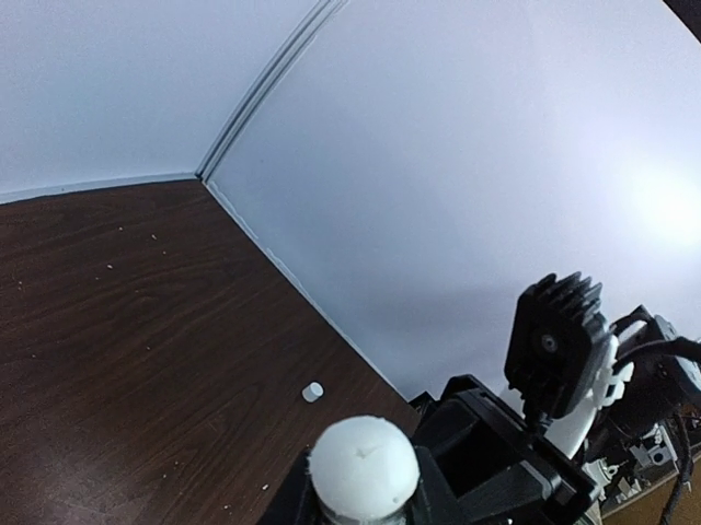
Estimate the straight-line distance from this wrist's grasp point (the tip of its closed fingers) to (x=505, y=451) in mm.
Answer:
84

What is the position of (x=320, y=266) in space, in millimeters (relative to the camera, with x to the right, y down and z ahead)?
(-83, -16, 766)

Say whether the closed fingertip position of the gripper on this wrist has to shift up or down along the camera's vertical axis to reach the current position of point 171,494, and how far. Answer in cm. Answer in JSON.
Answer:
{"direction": "down", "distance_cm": 17.5}

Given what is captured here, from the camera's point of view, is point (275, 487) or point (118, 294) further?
point (118, 294)

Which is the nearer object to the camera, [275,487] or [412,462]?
[412,462]

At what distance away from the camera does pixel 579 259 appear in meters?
0.60

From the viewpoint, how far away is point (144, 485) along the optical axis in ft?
0.94

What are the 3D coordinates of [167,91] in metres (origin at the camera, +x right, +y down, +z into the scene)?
(-0.324, -0.307, 0.511)

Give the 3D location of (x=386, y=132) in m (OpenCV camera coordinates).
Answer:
(0.049, -0.264, 0.656)

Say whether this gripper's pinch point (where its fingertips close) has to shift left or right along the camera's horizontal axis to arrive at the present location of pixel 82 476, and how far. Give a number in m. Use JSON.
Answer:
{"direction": "left", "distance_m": 0.265}

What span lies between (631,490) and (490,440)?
13.521ft

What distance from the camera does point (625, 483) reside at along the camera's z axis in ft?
8.87

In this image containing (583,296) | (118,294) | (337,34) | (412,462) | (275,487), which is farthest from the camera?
(337,34)

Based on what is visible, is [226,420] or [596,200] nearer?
[226,420]

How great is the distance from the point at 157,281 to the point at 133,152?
0.26 metres

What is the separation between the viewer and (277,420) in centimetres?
47.1

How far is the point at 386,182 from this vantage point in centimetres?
68.1

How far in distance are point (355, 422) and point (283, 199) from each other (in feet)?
2.40

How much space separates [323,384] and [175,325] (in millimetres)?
256

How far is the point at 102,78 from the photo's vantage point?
384mm

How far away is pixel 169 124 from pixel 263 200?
0.27m

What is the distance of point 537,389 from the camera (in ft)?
0.43

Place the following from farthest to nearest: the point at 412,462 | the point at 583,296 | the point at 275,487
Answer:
the point at 275,487 → the point at 583,296 → the point at 412,462

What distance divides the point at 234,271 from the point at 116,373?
307 mm

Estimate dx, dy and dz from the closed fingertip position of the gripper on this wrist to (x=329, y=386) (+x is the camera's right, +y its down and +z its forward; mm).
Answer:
(-52, 133, 498)

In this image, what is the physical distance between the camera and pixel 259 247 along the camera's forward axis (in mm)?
786

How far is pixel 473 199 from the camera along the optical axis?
63.8 centimetres
